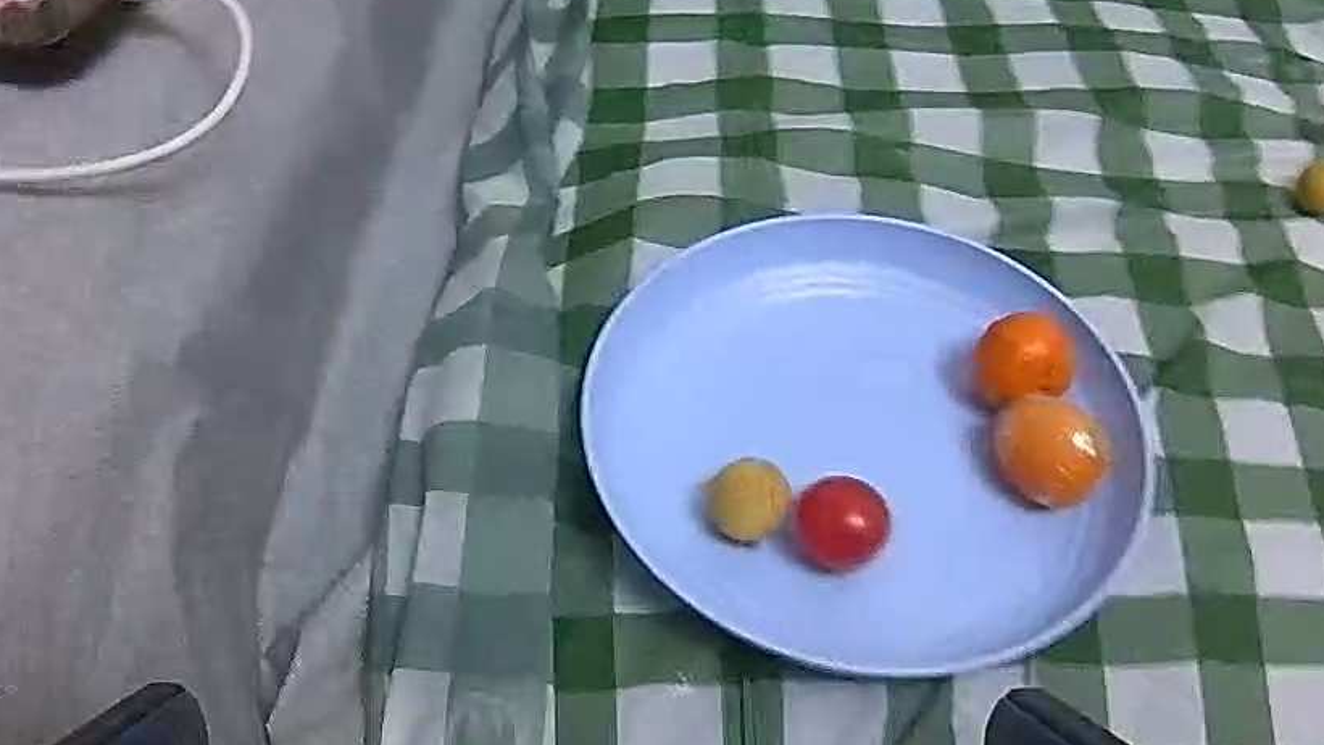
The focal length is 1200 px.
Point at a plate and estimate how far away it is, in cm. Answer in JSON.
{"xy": [720, 332], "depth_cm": 43.9}
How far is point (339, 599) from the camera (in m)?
0.357
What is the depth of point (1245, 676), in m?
0.350
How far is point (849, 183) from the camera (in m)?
0.481
